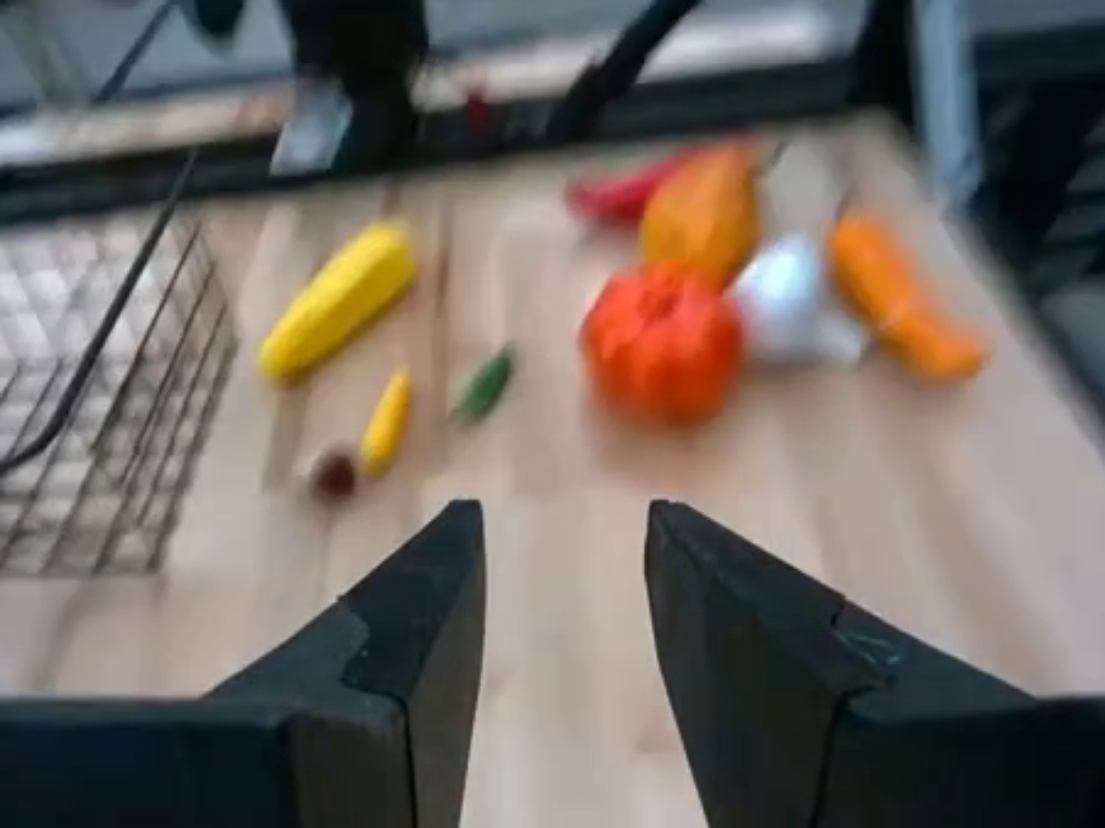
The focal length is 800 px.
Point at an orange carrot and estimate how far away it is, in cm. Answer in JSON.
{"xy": [915, 327], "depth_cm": 38.7}
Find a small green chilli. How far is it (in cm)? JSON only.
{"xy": [483, 388], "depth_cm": 42.4}
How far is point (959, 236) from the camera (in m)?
0.467
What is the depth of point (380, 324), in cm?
48.7
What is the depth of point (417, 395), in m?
0.442
